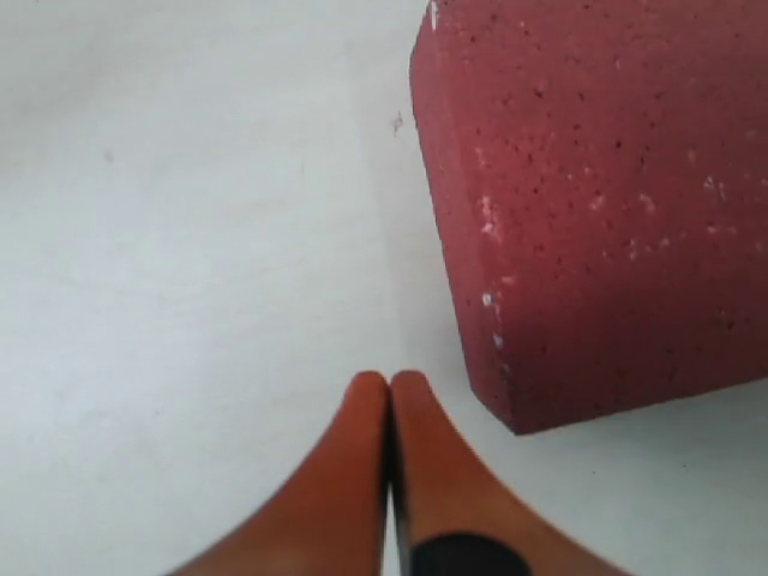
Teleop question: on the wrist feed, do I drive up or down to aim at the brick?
up
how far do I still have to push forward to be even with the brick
2.1 in
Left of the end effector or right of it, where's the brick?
right
